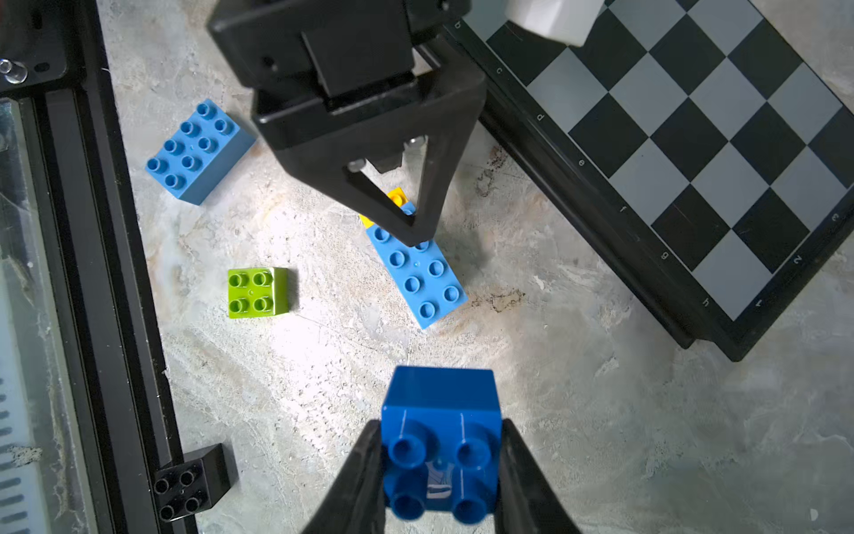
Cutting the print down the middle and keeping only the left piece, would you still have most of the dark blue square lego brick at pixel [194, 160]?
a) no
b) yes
b) yes

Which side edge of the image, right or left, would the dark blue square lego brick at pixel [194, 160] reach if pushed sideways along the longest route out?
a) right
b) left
a) right

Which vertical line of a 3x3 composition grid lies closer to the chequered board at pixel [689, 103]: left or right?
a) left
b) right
b) right

